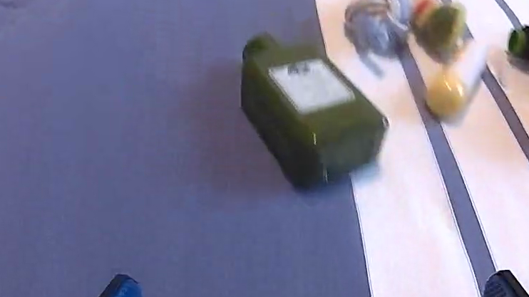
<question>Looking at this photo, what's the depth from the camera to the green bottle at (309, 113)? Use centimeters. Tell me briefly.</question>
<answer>16.9cm, roughly.</answer>
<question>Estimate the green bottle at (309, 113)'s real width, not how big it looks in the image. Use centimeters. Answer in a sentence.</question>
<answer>It's about 4.4cm across.</answer>
